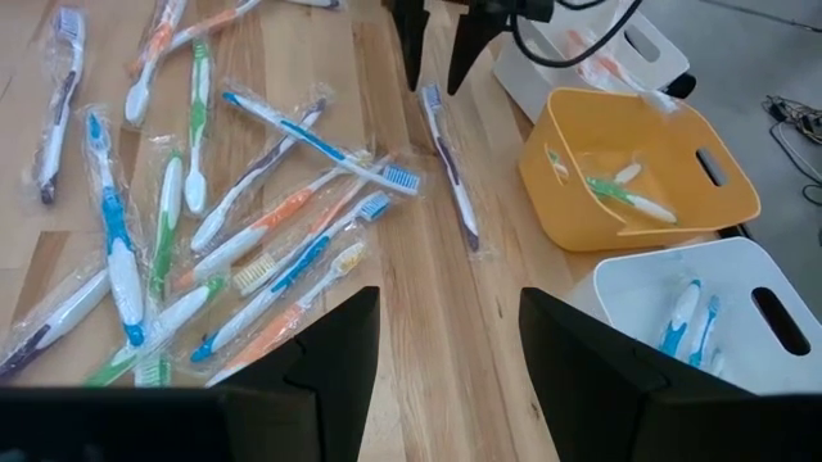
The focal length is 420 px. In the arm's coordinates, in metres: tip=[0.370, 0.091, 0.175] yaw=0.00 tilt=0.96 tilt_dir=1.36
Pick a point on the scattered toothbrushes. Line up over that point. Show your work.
Scattered toothbrushes: at (198, 244)
Going straight down, the gripper lands at: (343, 418)
Error right in the picture ≈ -0.108 m
Error up in the picture ≈ 0.100 m
Picture right, in the arm's axes = (cos(yaw), sin(yaw)) = (cos(0.00), sin(0.00)) = (1.000, 0.000)
Picture up, in the arm's axes = (-sin(yaw), cos(yaw)) = (0.000, 1.000)
Move = error right × picture right + error up × picture up = -0.108 × (1.000, 0.000) + 0.100 × (0.000, 1.000) = (-0.108, 0.100) m
Goal = tip + move = (0.370, 0.091) + (-0.108, 0.100) = (0.262, 0.191) m
Distance to move = √((-0.108)² + 0.100²) = 0.147 m
Already lined up (within 0.02 m)? 0.147 ≥ 0.02, so no
